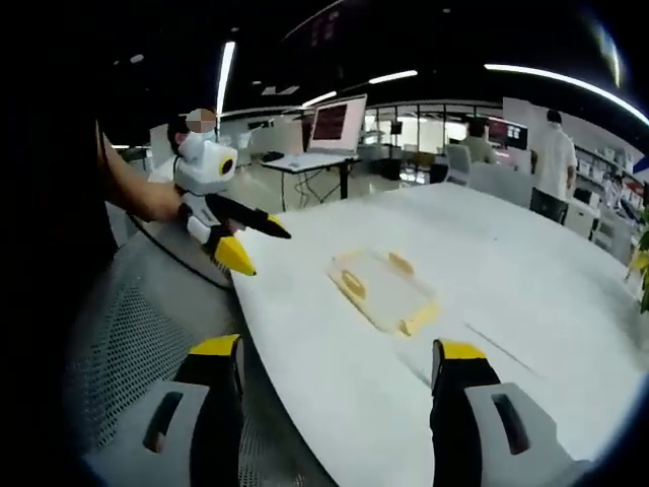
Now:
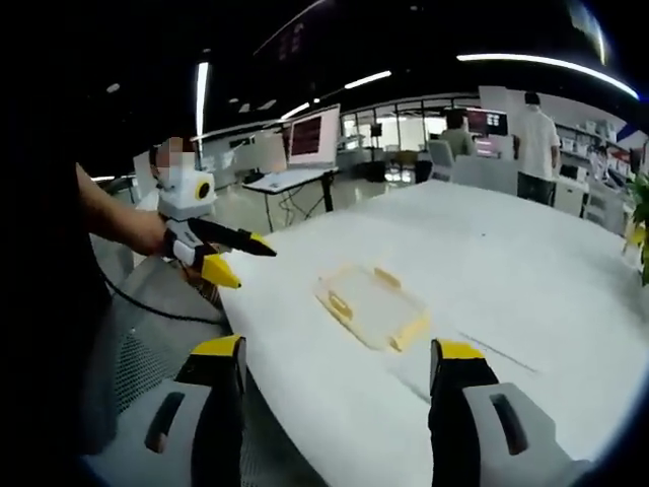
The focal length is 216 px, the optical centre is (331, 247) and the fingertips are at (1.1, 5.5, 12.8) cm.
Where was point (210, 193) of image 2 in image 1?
[232, 169]
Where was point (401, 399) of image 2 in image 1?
[406, 385]
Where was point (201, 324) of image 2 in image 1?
[207, 284]
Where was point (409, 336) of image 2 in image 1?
[419, 321]
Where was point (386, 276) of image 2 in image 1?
[401, 262]
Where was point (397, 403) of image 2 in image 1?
[402, 388]
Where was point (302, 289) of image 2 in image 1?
[315, 268]
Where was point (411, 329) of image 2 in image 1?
[421, 314]
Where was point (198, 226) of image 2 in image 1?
[215, 202]
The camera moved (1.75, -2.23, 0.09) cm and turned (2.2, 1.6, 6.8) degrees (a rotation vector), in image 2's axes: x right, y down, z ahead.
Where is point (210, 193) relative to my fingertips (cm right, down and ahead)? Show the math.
Match in image 1: (232, 169)
Lens distortion: too large to triangulate
Estimated depth ~ 26.7 cm
Right of the camera ~ -17.4 cm
Down from the camera ~ -7.7 cm
Offset = (right, down, depth) - fingertips = (-17.4, -7.7, 26.7) - (1.1, 5.5, 12.8) = (-18.5, -13.2, 13.9) cm
Between the fingers? no
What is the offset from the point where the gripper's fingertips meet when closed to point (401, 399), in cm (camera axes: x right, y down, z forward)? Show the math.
Match in image 1: (406, 385)
Lens distortion: too large to triangulate
Estimated depth ~ 18.0 cm
Right of the camera ~ 7.4 cm
Down from the camera ~ 16.3 cm
Offset = (right, down, depth) - fingertips = (7.4, 16.3, 18.0) - (1.1, 5.5, 12.8) = (6.3, 10.8, 5.2) cm
Between the fingers? no
